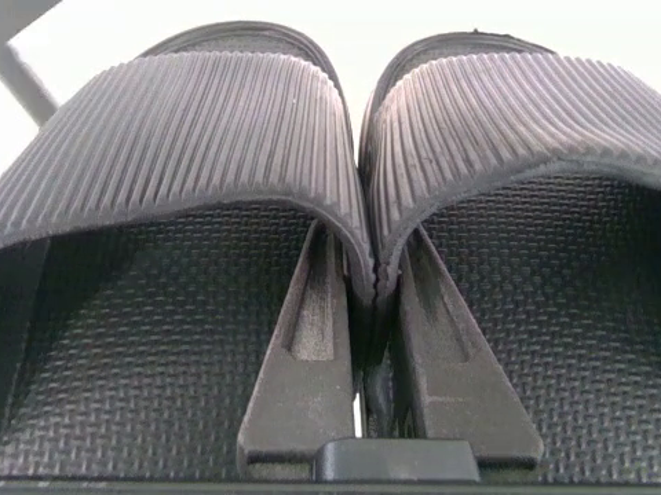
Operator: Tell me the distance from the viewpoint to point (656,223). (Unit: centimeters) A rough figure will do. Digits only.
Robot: 12
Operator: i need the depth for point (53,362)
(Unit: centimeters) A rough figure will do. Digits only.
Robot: 10
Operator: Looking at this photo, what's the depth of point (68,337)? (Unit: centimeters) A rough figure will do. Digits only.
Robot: 11
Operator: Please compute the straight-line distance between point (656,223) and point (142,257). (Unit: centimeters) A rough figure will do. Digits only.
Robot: 14
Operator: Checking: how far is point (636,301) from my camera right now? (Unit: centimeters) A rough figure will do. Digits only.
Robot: 11
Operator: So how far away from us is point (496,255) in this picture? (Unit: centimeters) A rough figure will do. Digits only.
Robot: 12
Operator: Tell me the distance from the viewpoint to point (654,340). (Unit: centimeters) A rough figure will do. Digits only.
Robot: 11
